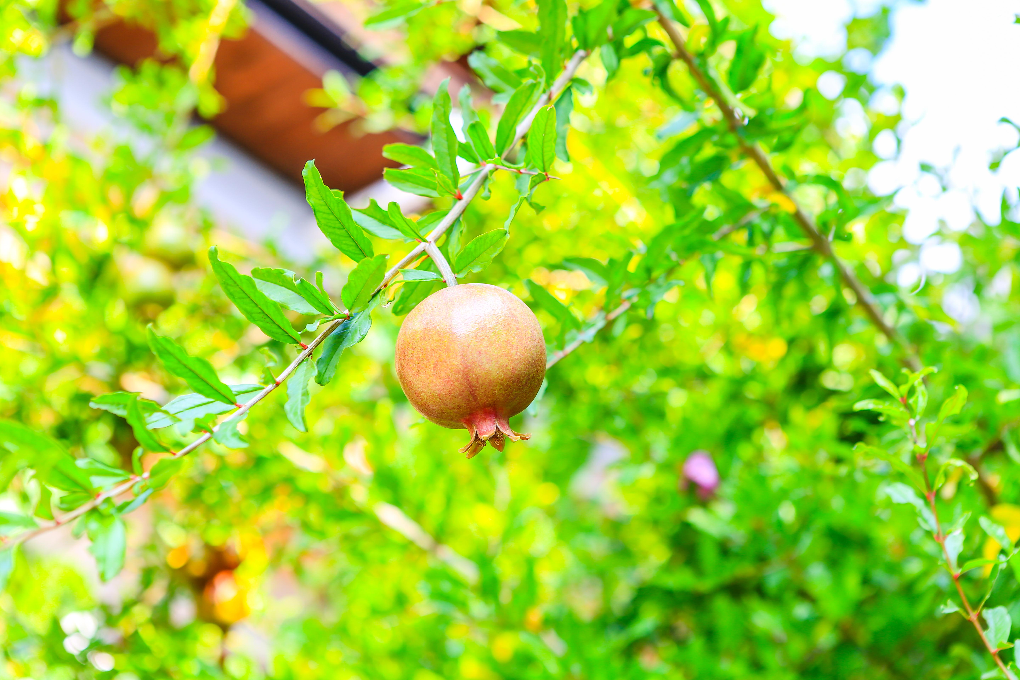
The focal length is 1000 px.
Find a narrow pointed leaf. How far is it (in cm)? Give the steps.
Location: (200, 406)
Opposite edges: (146, 422), (263, 388)
Apparent size = √((263 - 146)² + (422 - 388)²) = 122 px
Physical size ≈ 6.2 cm
Distance = focal length · physical size / apparent size = 1000 · 6.2 / 122 = 50.8 cm
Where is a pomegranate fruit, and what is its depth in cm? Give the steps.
Location: (471, 361)
Opposite edges: (453, 285), (498, 449)
Apparent size = √((498 - 453)² + (449 - 285)²) = 170 px
Physical size ≈ 8.1 cm
Distance = focal length · physical size / apparent size = 1000 · 8.1 / 170 = 47.6 cm
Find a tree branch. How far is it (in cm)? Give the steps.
Location: (334, 325)
Opposite edges: (7, 544), (583, 60)
Apparent size = √((583 - 7)² + (544 - 60)²) = 752 px
Physical size ≈ 39.2 cm
Distance = focal length · physical size / apparent size = 1000 · 39.2 / 752 = 52.1 cm
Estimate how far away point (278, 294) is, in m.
0.489
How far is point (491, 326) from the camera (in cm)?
47.3
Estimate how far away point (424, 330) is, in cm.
47.9
